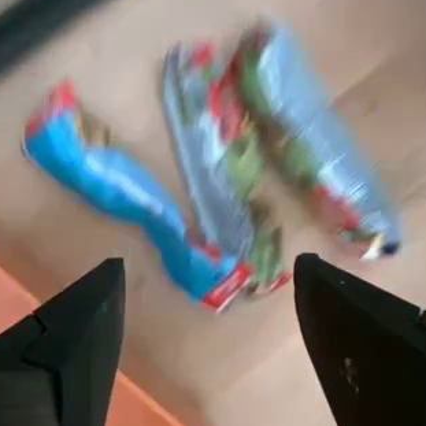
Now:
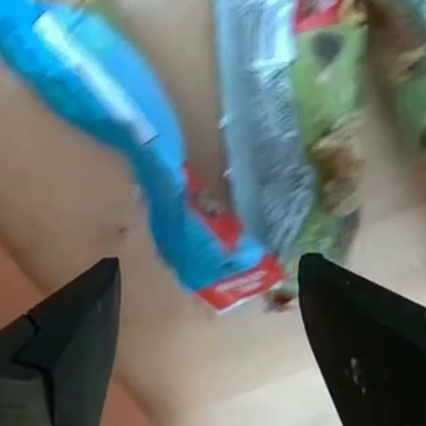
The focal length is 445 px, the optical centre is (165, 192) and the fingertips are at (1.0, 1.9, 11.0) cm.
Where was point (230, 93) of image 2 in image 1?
[194, 178]
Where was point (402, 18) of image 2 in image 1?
[272, 124]
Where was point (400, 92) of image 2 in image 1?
[283, 159]
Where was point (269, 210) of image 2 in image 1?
[230, 240]
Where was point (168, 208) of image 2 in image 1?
[177, 250]
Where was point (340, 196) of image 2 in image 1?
[267, 222]
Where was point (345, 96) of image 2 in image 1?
[255, 169]
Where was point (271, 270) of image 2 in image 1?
[242, 270]
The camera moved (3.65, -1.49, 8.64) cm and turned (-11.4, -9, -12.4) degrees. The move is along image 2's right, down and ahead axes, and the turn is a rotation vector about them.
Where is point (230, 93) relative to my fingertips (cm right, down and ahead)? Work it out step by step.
Match in image 1: (194, 178)
Lens distortion: small
With the camera's turn undone = (194, 178) rotated by (11.4, 9, 12.4) degrees = (279, 102)
Shift in x = 279 - 230 = 49 px
Pixels from centre = 279 - 165 = 114 px
Depth = (focal length * move right - pixels from centre * move ahead) / shift = (445 * 3.65 - 114 * 8.64) / 49 = (1624.25 - 984.96) / 49 = 639.29 / 49 = 13.0 cm
Right of the camera = (x - centre x) * depth / focal length = (230 - 165) * 13.0 / 445 = 1.9 cm
Down from the camera = (y - centre y) * depth / focal length = (93 - 192) * 13.0 / 445 = -2.9 cm
Offset = (right, down, depth) - fingertips = (1.9, -2.9, 13.0) - (1.0, 1.9, 11.0) = (0.9, -4.8, 2.0) cm
Between the fingers? no
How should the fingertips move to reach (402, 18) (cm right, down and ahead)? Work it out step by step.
Match in image 1: (272, 124)
Lens distortion: small
With the camera's turn undone = (272, 124) rotated by (11.4, 9, 12.4) degrees = (380, 59)
Shift in y = 59 - 18 = 41 px
Pixels from centre = 59 - 192 = -133 px
Depth = (focal length * move down - pixels from centre * move ahead) / shift = (445 * (-1.49) - (-133) * 8.64) / 41 = (-663.05 - (-1149.12)) / 41 = 486.07 / 41 = 11.9 cm
Right of the camera = (x - centre x) * depth / focal length = (402 - 165) * 11.9 / 445 = 6.3 cm
Down from the camera = (y - centre y) * depth / focal length = (18 - 192) * 11.9 / 445 = -4.7 cm
Offset = (right, down, depth) - fingertips = (6.3, -4.7, 11.9) - (1.0, 1.9, 11.0) = (5.3, -6.6, 0.9) cm
Between the fingers? no
